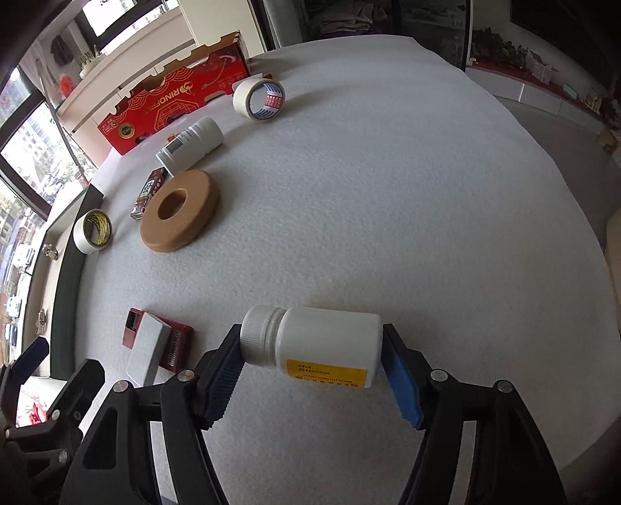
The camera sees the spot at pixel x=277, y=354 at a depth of 9 centimeters.
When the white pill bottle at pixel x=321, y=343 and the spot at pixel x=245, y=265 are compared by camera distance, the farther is the spot at pixel x=245, y=265.
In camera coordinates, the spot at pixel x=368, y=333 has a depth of 9 centimeters.
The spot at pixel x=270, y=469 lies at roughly 10 centimeters from the camera.
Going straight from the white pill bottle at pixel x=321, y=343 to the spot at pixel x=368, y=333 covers 2 centimeters.
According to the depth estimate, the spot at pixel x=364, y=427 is 10 centimeters from the camera.
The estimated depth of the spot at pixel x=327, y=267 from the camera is 15 centimeters.
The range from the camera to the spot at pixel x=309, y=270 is 15 centimeters.
